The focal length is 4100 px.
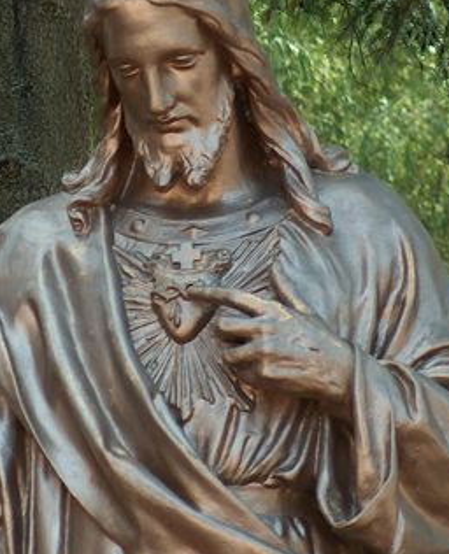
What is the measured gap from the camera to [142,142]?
296 inches

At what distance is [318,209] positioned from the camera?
743 cm

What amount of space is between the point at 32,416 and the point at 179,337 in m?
0.30

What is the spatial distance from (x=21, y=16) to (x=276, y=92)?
14.5ft

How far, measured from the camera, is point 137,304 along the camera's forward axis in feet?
24.3

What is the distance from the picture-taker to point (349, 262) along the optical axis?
292 inches

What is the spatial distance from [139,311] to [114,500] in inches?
17.8

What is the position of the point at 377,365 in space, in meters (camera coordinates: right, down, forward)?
(0.26, 0.15, 7.00)

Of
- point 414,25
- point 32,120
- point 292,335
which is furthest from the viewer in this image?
point 414,25

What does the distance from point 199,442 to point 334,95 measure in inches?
799

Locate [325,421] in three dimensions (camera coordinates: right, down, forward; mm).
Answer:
(177, 254, 7190)

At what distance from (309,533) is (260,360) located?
391mm

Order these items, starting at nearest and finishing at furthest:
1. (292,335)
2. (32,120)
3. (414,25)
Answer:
(292,335) < (32,120) < (414,25)

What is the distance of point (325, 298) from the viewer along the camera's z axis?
7327mm

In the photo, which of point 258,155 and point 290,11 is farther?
point 290,11

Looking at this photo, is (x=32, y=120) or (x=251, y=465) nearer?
(x=251, y=465)

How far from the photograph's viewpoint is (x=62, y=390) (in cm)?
725

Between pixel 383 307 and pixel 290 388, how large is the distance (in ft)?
1.61

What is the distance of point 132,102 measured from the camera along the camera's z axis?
746cm

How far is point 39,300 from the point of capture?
24.3 feet

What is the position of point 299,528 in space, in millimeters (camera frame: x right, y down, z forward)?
(130, 439, 7155)

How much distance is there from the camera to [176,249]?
7.47m
